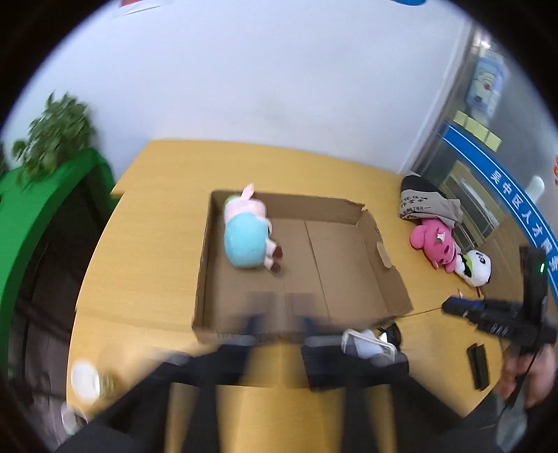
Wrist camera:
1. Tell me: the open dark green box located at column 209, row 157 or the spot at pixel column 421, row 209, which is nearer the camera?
Not in this picture
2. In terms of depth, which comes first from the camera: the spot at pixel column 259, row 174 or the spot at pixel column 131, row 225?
spot at pixel column 131, row 225
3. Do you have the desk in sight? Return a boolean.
True
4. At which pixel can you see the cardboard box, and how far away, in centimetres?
column 390, row 275, 48 cm
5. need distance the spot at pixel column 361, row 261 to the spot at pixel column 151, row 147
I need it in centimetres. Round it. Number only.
92
